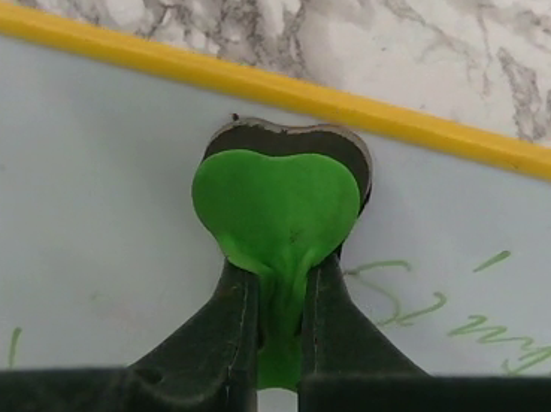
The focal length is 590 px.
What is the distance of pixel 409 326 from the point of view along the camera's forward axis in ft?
0.53

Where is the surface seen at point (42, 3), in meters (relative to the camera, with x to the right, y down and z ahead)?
(-0.143, -0.125, 0.366)

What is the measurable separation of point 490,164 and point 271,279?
0.176 ft

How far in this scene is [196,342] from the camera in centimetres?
8.6

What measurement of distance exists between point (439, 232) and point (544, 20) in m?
0.29

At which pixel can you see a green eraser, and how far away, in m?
[276, 206], 0.120 m

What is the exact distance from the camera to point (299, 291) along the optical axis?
113 mm

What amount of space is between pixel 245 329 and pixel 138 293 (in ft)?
0.30

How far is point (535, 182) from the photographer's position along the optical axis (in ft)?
0.41

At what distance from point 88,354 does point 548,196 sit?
15.0 cm

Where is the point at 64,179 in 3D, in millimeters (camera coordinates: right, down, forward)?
(-53, -7, 153)

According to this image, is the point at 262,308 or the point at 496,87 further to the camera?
the point at 496,87

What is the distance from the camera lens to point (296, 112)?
0.416 ft

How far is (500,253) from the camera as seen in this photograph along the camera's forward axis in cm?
14.0

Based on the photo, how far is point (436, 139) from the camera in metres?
0.12

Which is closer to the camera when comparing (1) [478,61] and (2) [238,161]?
(2) [238,161]

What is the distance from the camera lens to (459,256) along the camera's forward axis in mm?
143

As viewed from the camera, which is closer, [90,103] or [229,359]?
[229,359]
